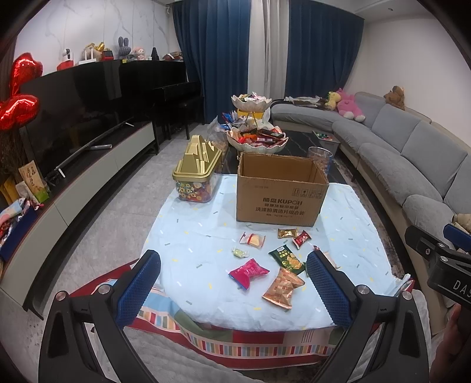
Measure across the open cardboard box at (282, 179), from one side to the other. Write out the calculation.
Actual size: about 21.3 cm
Edges: (279, 225), (285, 155)
Apparent size = sqrt((285 - 279)^2 + (225 - 155)^2) = 70 px
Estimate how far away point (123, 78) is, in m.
1.314
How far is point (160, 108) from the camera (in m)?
1.708
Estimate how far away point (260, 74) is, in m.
2.207
